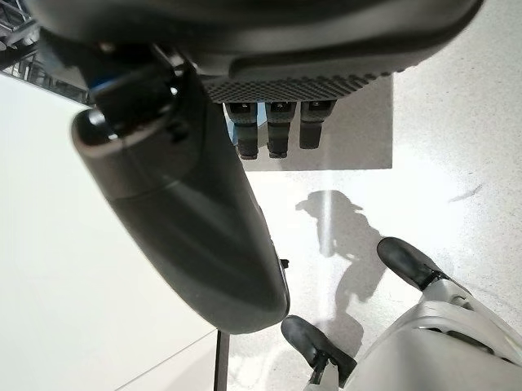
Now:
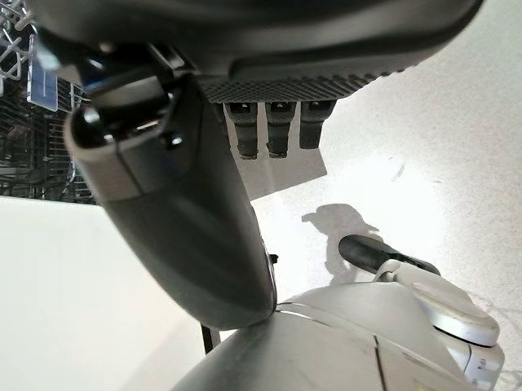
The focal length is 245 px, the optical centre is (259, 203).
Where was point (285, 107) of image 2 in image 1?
on the gripper
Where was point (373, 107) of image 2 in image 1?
[477, 104]
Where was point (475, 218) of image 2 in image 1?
out of view
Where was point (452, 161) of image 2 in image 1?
out of view
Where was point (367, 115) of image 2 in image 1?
[466, 111]
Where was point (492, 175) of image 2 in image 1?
out of view
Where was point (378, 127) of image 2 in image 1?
[474, 129]
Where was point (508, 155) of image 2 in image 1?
out of view
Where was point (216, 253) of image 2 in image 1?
on the gripper
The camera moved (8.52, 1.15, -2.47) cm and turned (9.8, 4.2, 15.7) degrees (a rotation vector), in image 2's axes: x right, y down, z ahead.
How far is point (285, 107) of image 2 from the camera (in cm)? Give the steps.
Same point in image 1: it moves with the camera, so can't triangulate
Depth ≈ 14.3 cm
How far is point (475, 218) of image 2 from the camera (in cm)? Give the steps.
Same point in image 1: out of view, so can't triangulate
Depth ≈ 56.1 cm
